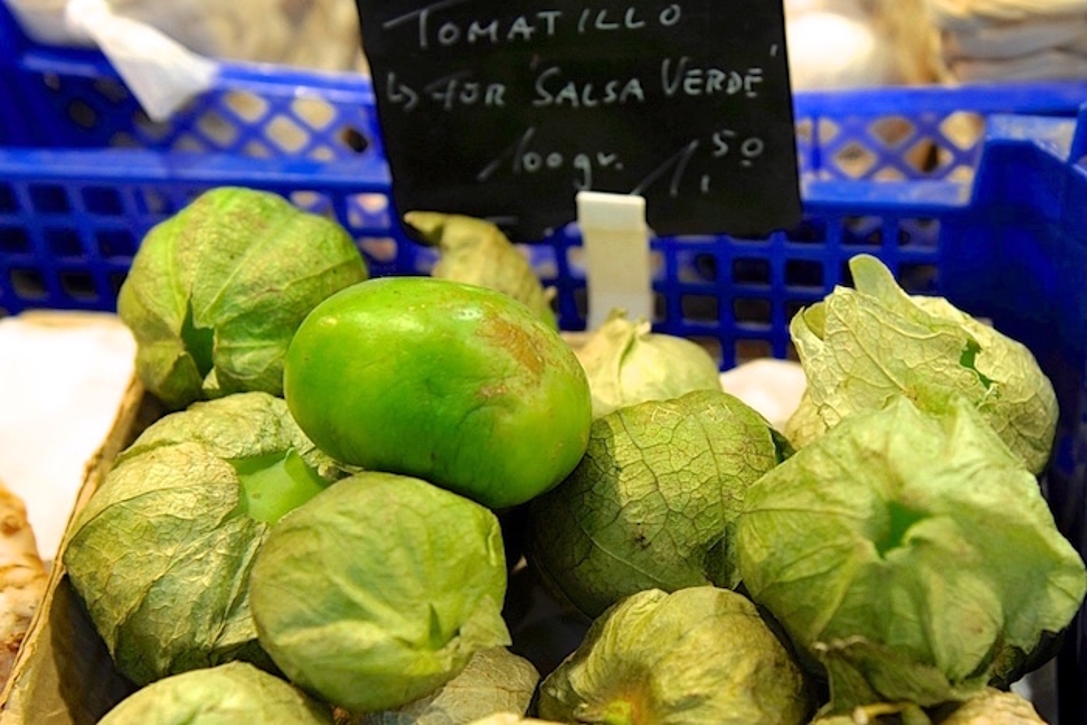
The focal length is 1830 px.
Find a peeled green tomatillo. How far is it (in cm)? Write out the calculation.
Location: (440, 388)
Edge pixels: (291, 345), (586, 429)
Apparent span = √((586 - 291)² + (429 - 345)²) = 307 px
True span ≈ 5.4 cm
Distance = focal length · true span / apparent span = 1830 · 5.4 / 307 = 32.2 cm
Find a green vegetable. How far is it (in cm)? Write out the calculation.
Location: (910, 558)
Edge pixels: (746, 505), (1078, 607)
Apparent span = √((1078 - 746)² + (607 - 505)²) = 347 px
True span ≈ 5.8 cm
Distance = focal length · true span / apparent span = 1830 · 5.8 / 347 = 30.6 cm
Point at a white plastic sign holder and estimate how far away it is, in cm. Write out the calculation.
Location: (615, 255)
Edge pixels: (607, 193), (631, 319)
Apparent span = √((631 - 607)² + (319 - 193)²) = 128 px
True span ≈ 3.3 cm
Distance = focal length · true span / apparent span = 1830 · 3.3 / 128 = 47.2 cm
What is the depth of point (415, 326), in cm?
32.4
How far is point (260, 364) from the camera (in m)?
0.395
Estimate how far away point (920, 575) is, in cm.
30.1
